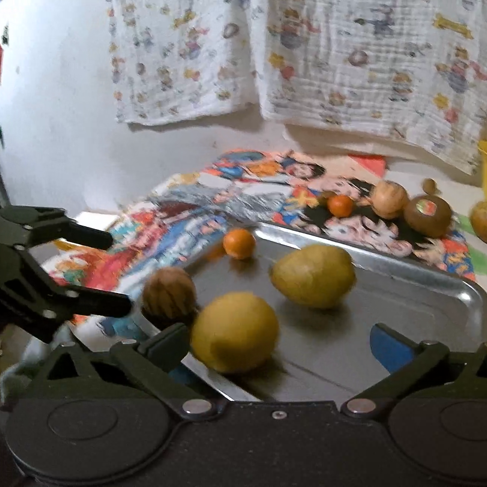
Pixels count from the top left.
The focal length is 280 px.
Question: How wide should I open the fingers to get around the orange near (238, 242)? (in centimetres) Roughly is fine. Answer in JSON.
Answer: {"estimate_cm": 4}

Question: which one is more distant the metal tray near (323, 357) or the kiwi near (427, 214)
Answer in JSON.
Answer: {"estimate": "kiwi"}

